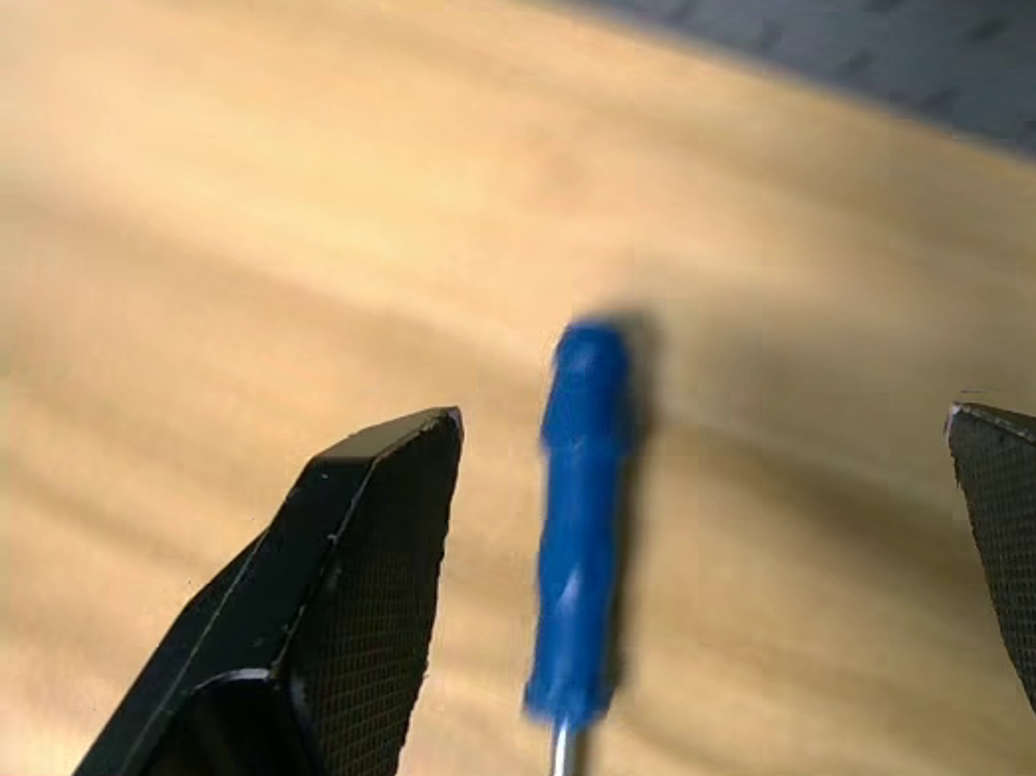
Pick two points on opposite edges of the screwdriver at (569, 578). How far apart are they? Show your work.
Real size ≈ 1.8 cm
Edge pixels: (537, 576), (615, 581)
Size in pixels = sqrt((615 - 537)^2 + (581 - 576)^2) = 78 px
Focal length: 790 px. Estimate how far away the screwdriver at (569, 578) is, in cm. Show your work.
Distance = focal length * real size / size in pixels = 790 * 1.8 / 78 = 18.2 cm
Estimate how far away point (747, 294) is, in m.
0.21
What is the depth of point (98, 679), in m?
0.18
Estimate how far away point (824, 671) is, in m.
0.18
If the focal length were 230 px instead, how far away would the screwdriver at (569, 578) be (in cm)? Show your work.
Distance = focal length * real size / size in pixels = 230 * 1.8 / 78 = 5.3 cm
